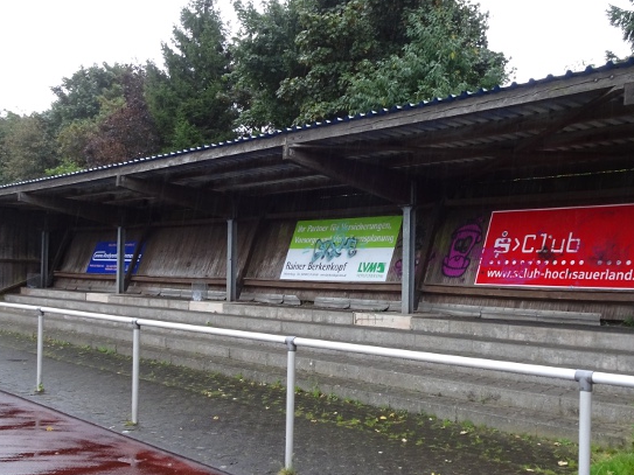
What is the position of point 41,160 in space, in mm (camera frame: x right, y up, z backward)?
(-14557, 4064, -38519)

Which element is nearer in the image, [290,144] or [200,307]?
[290,144]

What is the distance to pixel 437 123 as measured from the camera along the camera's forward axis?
7.67 meters

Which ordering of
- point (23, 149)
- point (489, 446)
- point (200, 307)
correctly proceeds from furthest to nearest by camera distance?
point (23, 149)
point (200, 307)
point (489, 446)

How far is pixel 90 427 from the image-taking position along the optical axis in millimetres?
6896

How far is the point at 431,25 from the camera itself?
55.2 feet

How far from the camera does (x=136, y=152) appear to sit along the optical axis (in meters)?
34.0

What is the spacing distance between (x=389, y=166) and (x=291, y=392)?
5.67 meters

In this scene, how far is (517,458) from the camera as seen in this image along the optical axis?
5.44 metres

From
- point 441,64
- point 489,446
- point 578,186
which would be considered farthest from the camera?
point 441,64

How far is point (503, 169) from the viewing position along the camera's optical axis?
10.1 m

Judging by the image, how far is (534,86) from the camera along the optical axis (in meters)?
6.48

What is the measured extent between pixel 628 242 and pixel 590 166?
1256 mm

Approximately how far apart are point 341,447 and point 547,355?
2.80m

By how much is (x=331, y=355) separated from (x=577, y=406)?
3.55 meters

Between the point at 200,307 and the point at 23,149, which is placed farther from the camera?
the point at 23,149

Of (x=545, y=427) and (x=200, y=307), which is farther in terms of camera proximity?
(x=200, y=307)

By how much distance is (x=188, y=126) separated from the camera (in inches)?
1224

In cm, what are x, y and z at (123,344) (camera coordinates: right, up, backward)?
(-317, -176, -1175)

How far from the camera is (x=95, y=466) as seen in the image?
5.59 m

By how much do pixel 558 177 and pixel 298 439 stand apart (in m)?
5.51

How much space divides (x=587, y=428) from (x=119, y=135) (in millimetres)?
33057

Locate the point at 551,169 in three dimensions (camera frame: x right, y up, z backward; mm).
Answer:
(3238, 934, -9662)
